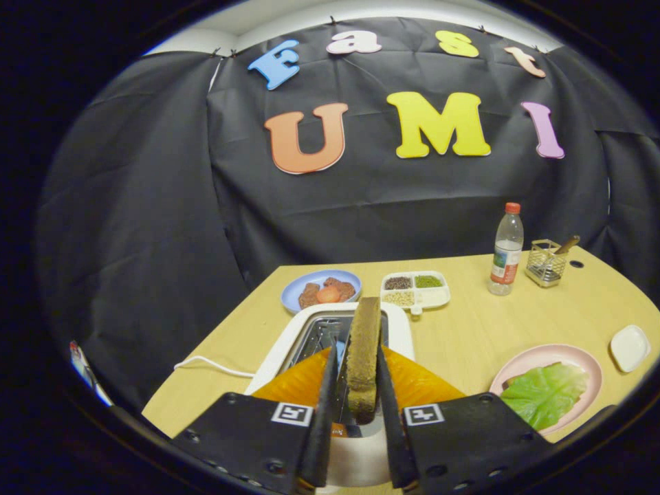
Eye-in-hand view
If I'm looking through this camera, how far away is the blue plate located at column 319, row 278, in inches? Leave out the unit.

26.1

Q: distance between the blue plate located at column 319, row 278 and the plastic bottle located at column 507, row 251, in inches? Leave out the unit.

20.3

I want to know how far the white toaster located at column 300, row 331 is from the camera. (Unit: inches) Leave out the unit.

8.7

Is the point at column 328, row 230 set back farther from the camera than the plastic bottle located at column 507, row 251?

Yes

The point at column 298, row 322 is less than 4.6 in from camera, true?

No

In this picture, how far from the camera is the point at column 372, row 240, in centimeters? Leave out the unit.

82.1

